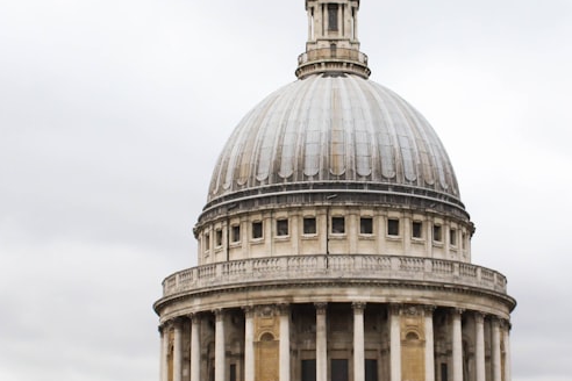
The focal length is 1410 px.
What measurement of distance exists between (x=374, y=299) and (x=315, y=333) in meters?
3.58

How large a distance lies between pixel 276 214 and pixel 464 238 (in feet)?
38.0

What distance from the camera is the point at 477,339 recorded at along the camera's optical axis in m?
73.2

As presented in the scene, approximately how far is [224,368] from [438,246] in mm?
13422

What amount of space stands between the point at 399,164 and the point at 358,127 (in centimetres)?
301

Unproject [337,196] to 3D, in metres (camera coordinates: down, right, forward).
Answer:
(0.34, 2.71, 73.58)

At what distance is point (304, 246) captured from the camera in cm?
7336

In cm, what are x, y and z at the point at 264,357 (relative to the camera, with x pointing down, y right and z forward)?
(840, -108, 7086)

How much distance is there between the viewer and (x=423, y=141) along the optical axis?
78189 millimetres

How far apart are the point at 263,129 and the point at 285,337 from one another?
1337 cm

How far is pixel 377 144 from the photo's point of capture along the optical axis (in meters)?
76.0

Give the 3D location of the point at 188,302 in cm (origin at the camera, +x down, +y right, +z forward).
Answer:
(592, -511, 7435)

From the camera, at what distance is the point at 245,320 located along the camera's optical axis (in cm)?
7198

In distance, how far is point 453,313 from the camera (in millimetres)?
72531

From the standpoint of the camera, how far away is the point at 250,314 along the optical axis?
234 ft

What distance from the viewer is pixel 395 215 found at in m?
74.1

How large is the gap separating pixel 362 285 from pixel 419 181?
348 inches

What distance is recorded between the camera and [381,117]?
3050 inches
